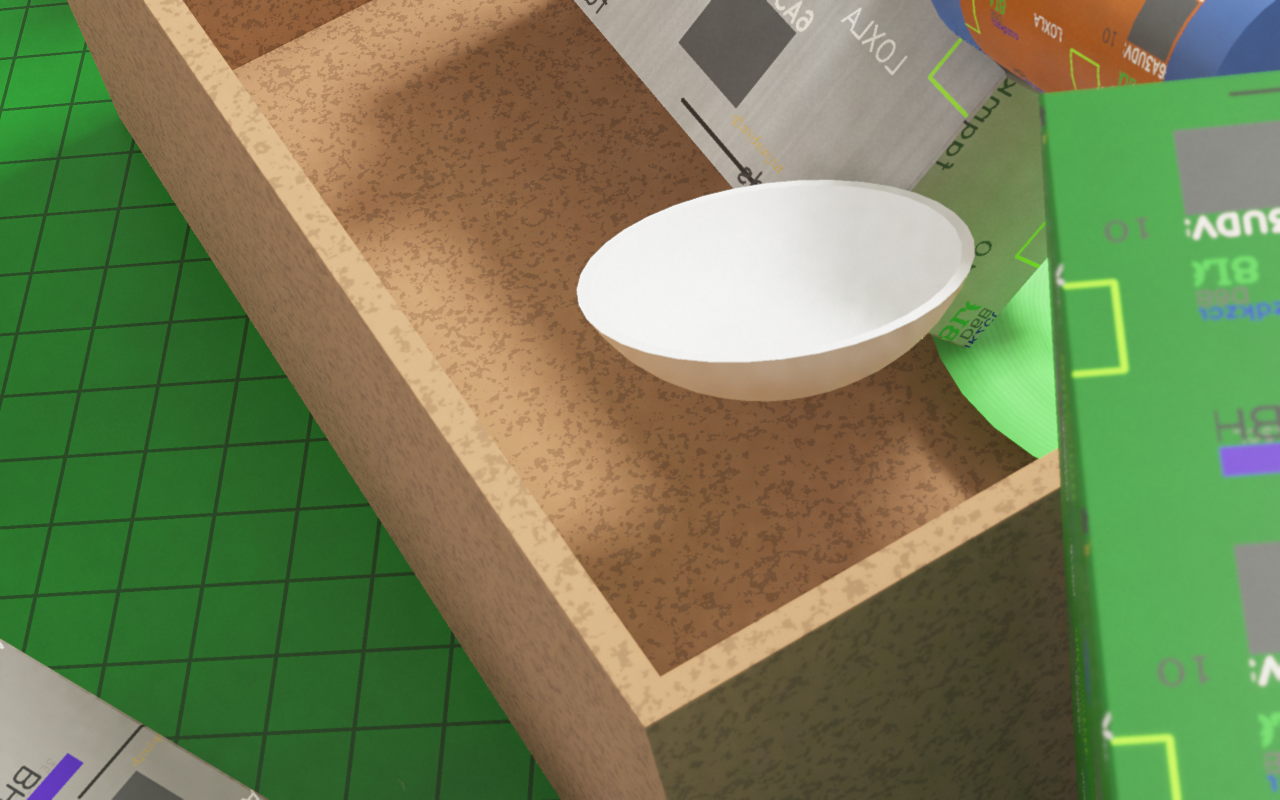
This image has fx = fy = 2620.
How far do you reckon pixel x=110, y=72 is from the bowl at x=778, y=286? 251 mm.
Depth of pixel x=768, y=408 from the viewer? 724 mm.
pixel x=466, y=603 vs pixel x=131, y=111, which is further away Pixel x=131, y=111.
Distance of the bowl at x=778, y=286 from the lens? 650 mm.
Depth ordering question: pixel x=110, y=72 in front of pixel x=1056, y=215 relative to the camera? No.
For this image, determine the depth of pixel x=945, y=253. 622 mm.
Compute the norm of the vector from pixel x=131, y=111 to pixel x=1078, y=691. 420 mm.
